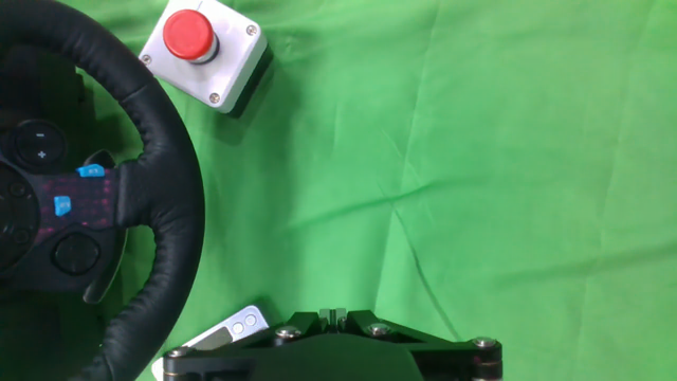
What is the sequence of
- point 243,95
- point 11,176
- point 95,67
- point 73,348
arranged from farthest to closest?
point 243,95 → point 73,348 → point 95,67 → point 11,176

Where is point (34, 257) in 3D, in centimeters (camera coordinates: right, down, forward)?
(-18.2, 4.2, 28.4)

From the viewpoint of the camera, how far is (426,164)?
16.49 inches

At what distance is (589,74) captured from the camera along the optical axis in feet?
1.38

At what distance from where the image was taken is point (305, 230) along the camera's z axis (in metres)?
0.42

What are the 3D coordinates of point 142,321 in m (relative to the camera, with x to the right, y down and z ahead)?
(-0.129, 0.087, 0.311)

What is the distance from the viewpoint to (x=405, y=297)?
419 millimetres

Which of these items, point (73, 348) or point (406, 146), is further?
point (406, 146)

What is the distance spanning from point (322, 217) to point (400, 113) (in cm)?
11.4

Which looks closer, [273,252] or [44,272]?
[44,272]

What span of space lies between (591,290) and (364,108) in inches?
9.99

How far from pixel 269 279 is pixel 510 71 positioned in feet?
0.92

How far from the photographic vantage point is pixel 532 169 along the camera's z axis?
41.9 centimetres

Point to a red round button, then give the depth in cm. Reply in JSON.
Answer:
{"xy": [206, 53], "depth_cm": 33.3}

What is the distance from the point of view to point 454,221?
419 millimetres

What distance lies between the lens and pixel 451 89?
0.42 metres

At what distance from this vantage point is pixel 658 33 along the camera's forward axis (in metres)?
0.42

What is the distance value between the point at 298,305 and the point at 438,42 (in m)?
0.26
